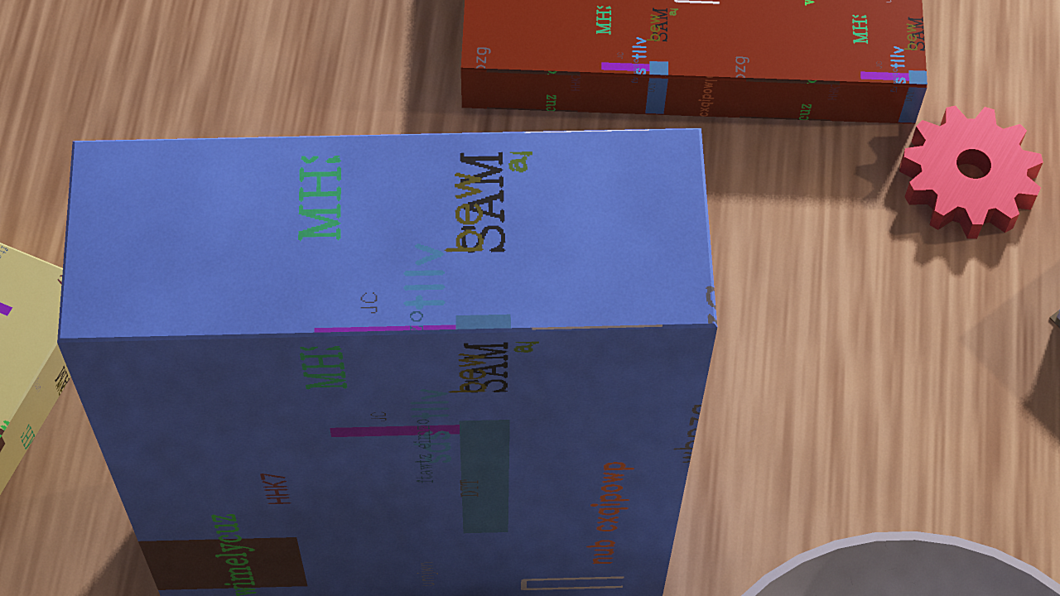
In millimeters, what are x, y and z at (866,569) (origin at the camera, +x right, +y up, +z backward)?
(111, -90, -710)

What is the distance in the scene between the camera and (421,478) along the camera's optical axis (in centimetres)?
62.3

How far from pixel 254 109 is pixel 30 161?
0.087 meters

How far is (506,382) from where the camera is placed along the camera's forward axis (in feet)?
1.859

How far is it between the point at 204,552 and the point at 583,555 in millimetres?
119

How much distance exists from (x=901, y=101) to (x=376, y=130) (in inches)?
7.89

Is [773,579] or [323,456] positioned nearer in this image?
[323,456]

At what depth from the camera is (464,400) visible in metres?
0.575

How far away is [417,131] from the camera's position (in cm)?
82.5

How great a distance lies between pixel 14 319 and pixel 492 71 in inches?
7.80

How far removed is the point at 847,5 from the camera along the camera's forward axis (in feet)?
2.700

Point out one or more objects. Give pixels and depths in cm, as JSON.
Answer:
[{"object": "box", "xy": [394, 356], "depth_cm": 55.0}]

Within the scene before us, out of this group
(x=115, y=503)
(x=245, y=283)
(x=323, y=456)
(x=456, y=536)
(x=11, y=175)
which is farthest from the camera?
(x=11, y=175)

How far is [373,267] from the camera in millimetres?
547

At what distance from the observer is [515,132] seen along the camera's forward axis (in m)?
0.567

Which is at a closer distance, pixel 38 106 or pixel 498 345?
pixel 498 345

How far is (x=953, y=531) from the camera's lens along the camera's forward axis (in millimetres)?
752

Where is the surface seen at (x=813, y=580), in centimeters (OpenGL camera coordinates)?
(9.3, -9.3, -70.6)
